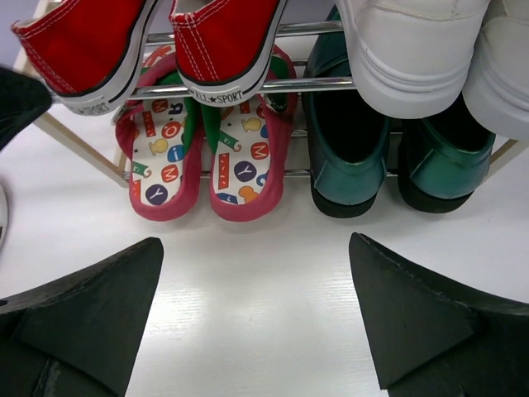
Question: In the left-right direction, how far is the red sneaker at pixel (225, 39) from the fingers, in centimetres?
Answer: For the red sneaker at pixel (225, 39): 1.9 centimetres to the left.

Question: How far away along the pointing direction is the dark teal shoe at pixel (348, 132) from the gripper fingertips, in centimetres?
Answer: 15.7 centimetres forward.

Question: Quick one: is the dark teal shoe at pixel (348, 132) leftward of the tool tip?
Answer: no

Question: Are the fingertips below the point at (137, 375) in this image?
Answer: No.

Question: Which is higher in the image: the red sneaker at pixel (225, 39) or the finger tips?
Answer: In the image, the red sneaker at pixel (225, 39) appears higher than the finger tips.

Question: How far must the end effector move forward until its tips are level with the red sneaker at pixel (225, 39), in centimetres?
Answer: The red sneaker at pixel (225, 39): 11.8 centimetres.

